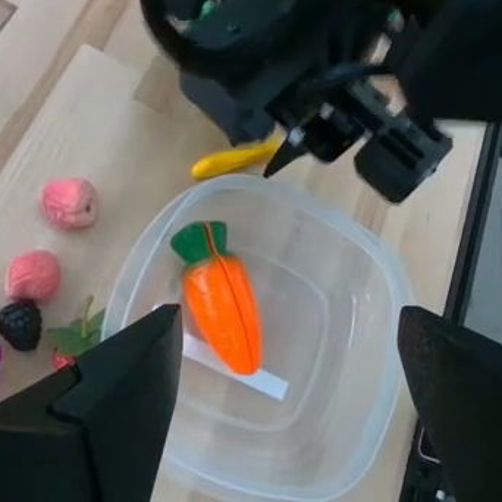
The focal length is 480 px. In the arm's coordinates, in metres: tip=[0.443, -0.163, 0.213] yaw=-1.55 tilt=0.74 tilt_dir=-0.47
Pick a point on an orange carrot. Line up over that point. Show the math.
Orange carrot: at (223, 310)
Spot straight below the gripper: (138, 359)
Offset right in the image ≈ 0.039 m
Offset up in the image ≈ 0.025 m
Image right, in the arm's axes = (cos(yaw), sin(yaw)) = (cos(-1.55), sin(-1.55)) = (0.021, -1.000)
Image up, in the arm's axes = (-sin(yaw), cos(yaw)) = (1.000, 0.021)
Move = offset right × image right + offset up × image up = 0.039 × (0.021, -1.000) + 0.025 × (1.000, 0.021) = (0.026, -0.038) m
Target = tip + move = (0.443, -0.163) + (0.026, -0.038) = (0.469, -0.201) m
Length of the move = √(0.026² + (-0.038)²) = 0.046 m
Lined up to begin with (within 0.02 m)? 0.046 ≥ 0.02, so no
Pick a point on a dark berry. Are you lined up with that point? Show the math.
Dark berry: at (18, 323)
Spot straight below the gripper: (138, 359)
Offset right in the image ≈ -0.066 m
Offset up in the image ≈ 0.016 m
Image right, in the arm's axes = (cos(yaw), sin(yaw)) = (cos(-1.55), sin(-1.55)) = (0.021, -1.000)
Image up, in the arm's axes = (-sin(yaw), cos(yaw)) = (1.000, 0.021)
Move = offset right × image right + offset up × image up = -0.066 × (0.021, -1.000) + 0.016 × (1.000, 0.021) = (0.015, 0.066) m
Target = tip + move = (0.443, -0.163) + (0.015, 0.066) = (0.458, -0.097) m
Length of the move = √(0.015² + 0.066²) = 0.068 m
Lined up (within 0.02 m)? 0.068 ≥ 0.02, so no
